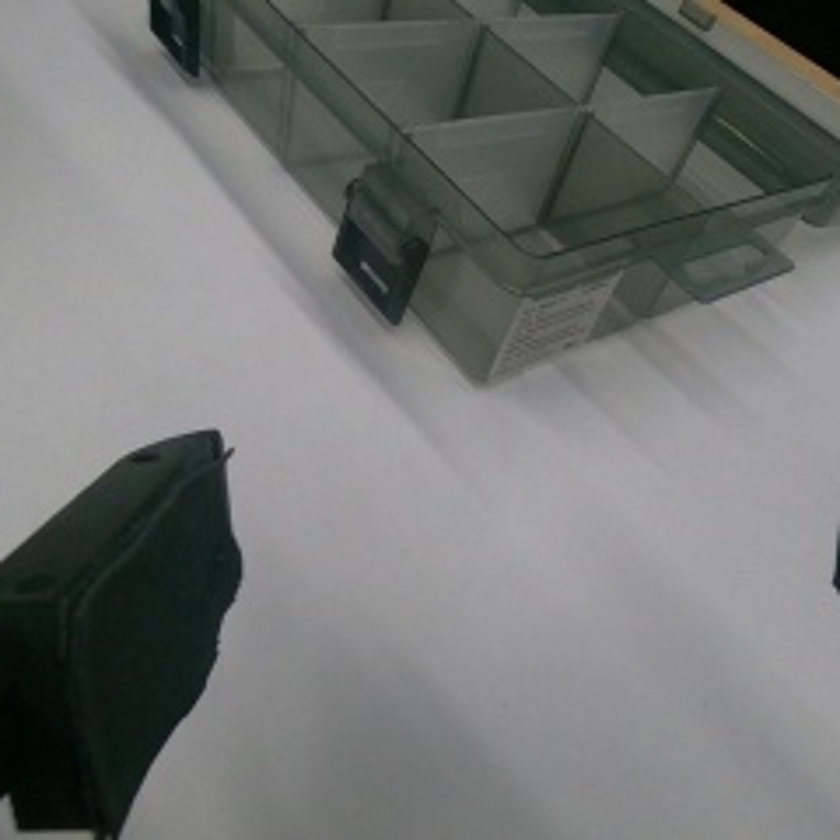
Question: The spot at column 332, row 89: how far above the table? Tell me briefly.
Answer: Its height is 3.9 cm.

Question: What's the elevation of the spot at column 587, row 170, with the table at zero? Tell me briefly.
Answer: It's 2.8 cm up.

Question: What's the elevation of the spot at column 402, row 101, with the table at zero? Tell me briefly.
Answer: Its height is 1.8 cm.

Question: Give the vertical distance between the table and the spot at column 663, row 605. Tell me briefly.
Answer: Its height is 0.0 cm.

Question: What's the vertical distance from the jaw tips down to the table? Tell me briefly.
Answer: The tips are 4.9 cm up.

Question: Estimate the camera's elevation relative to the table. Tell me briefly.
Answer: It's 13.3 cm up.

